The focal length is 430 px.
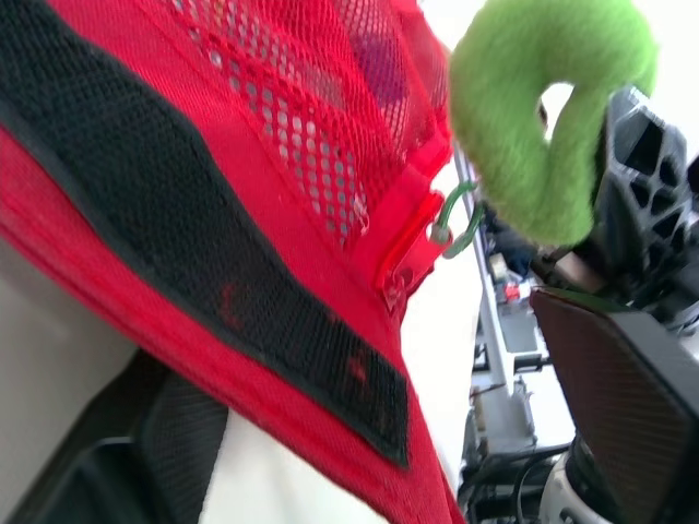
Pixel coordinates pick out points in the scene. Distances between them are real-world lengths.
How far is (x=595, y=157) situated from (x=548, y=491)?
0.921 feet

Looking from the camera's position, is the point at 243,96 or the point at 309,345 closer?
the point at 309,345

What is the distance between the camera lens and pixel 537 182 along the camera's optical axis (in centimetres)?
10.6

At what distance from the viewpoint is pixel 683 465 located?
0.187ft

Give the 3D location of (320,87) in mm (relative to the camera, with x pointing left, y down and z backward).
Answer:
(9, -53, -126)

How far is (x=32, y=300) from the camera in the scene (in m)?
0.065

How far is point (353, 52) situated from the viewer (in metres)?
0.142

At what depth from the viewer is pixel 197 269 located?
0.064 metres

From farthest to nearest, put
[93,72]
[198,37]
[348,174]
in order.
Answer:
[348,174] > [198,37] > [93,72]

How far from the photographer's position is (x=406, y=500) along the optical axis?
0.239 ft

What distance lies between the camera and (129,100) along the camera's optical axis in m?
0.065

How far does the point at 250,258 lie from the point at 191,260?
0.011 metres

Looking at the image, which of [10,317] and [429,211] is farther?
[429,211]

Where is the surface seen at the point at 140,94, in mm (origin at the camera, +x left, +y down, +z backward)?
(33, -27, -66)

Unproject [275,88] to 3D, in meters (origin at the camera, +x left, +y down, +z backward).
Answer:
(0.020, -0.046, -0.110)

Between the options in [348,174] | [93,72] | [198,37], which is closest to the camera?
[93,72]

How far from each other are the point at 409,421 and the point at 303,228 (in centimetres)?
5.0

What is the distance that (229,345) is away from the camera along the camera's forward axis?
0.202 ft

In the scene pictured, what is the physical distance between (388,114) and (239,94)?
64mm

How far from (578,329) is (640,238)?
0.049 m

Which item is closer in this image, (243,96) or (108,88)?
(108,88)

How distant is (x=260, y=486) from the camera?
11.5cm

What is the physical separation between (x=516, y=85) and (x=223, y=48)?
7.0cm
